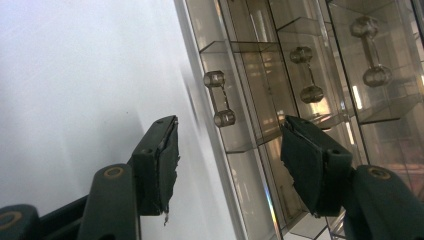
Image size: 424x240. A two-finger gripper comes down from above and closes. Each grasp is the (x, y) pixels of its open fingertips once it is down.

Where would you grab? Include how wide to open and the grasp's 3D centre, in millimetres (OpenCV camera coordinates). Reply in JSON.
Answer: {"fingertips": [[186, 108], [237, 98]], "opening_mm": 45, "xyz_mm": [2, -12, 149]}

